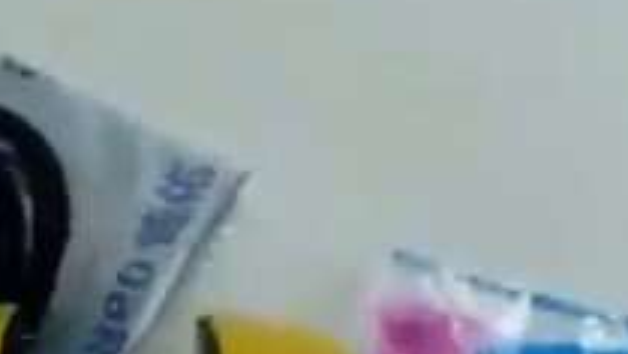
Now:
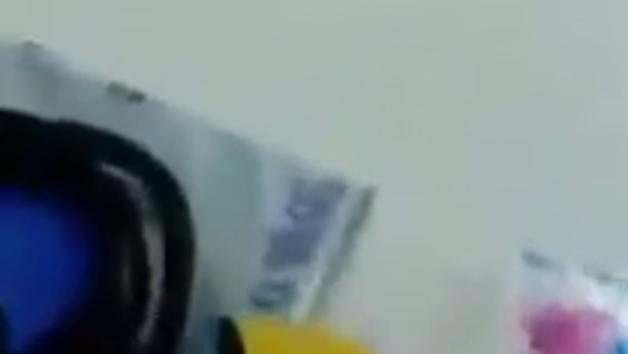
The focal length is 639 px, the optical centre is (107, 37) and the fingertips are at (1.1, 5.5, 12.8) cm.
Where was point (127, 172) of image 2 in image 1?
[8, 146]
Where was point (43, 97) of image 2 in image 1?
out of view
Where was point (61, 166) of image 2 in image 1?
out of view
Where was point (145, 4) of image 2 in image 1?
out of view
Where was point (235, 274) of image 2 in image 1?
[106, 252]
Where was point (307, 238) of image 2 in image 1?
[177, 220]
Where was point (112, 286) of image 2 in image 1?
out of view
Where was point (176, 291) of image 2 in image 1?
[48, 266]
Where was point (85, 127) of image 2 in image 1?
out of view
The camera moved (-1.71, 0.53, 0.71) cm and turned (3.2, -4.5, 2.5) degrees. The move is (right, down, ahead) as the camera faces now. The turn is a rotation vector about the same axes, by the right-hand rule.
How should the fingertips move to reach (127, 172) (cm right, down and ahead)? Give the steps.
In image 1: (8, 146)
Lens distortion: small
Corrected for the turn = (8, 146) rotated by (-3.2, 4.5, -2.5) degrees = (64, 185)
Shift in x = 64 - 127 = -63 px
Pixels from centre = 64 - 107 = -43 px
Depth = (focal length * move right - pixels from centre * move ahead) / shift = (639 * (-1.71) - (-43) * 0.71) / (-63) = (-1092.69 - (-30.53)) / (-63) = -1062.16 / (-63) = 16.9 cm
Right of the camera = (x - centre x) * depth / focal length = (127 - 107) * 16.9 / 639 = 0.5 cm
Down from the camera = (y - centre y) * depth / focal length = (172 - 37) * 16.9 / 639 = 3.6 cm
Offset = (right, down, depth) - fingertips = (0.5, 3.6, 16.9) - (1.1, 5.5, 12.8) = (-0.6, -1.9, 4.1) cm
Between the fingers? no
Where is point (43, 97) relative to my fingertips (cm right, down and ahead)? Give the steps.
In image 1: out of view, so can't triangulate
Estimated depth ≈ 19.6 cm
Right of the camera = (x - centre x) * depth / focal length = (43 - 107) * 19.6 / 639 = -2.0 cm
Down from the camera = (y - centre y) * depth / focal length = (97 - 37) * 19.6 / 639 = 1.8 cm
Offset = (right, down, depth) - fingertips = (-2.0, 1.8, 19.6) - (1.1, 5.5, 12.8) = (-3.1, -3.7, 6.8) cm
Between the fingers? no
